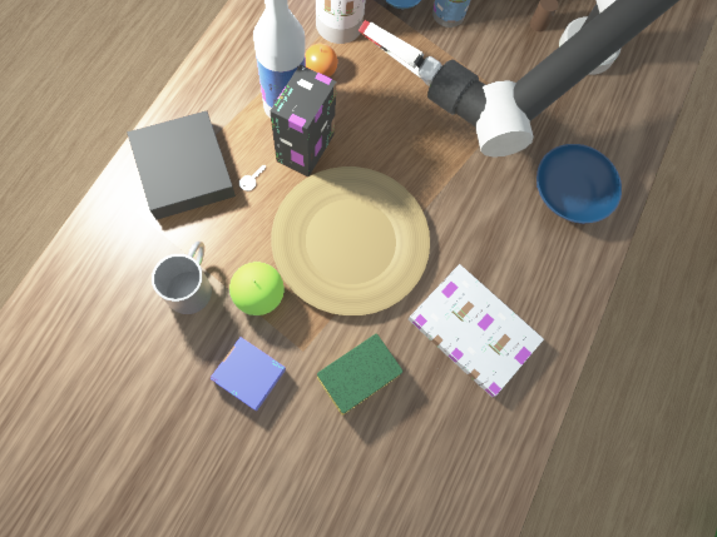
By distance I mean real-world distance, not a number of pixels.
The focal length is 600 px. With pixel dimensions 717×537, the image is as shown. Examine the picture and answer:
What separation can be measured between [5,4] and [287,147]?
156.9cm

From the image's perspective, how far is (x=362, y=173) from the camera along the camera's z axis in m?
1.02

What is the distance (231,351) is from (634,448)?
4.194ft

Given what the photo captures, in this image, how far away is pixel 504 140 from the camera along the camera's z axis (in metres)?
0.95

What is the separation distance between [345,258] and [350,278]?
35 millimetres

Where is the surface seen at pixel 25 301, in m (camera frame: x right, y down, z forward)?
(-0.516, 0.050, 0.933)

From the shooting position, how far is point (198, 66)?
1.08m

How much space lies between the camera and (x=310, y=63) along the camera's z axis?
1.05 meters

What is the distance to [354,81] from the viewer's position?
1093 mm

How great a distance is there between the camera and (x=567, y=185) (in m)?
1.05

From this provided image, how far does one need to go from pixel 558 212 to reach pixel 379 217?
310 mm

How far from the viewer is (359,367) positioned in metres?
0.90

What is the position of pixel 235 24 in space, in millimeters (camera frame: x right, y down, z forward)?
(-229, -454, 1112)

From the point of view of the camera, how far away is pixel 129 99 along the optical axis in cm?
187.4

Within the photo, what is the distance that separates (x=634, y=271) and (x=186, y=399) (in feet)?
4.74

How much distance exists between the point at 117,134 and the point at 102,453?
123.1 centimetres

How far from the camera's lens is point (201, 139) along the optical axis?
99.2cm

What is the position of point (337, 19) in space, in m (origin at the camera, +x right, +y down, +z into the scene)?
(-0.036, -0.439, 1.053)
